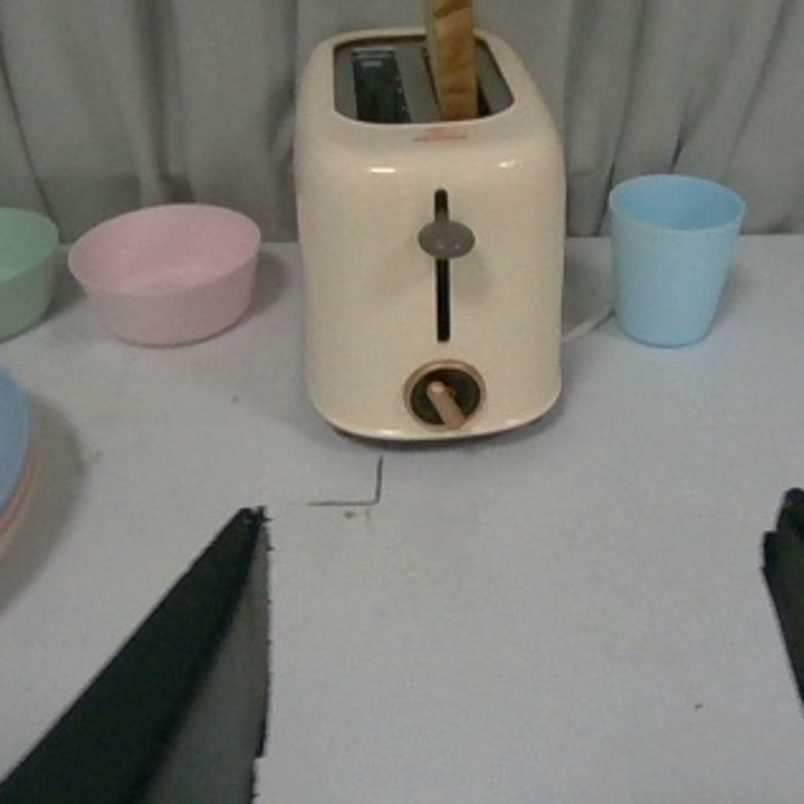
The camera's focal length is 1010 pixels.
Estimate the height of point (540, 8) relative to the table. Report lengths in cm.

around 17.8 cm

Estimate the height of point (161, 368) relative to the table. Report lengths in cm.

around 0.0 cm

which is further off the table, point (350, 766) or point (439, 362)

point (439, 362)

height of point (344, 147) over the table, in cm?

around 16.1 cm

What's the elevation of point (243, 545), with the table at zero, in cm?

around 26.2 cm

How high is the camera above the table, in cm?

around 32.7 cm

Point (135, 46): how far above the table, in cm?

around 15.7 cm

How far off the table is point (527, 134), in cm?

around 16.2 cm

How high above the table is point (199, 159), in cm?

around 7.5 cm

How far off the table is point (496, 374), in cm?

around 5.2 cm

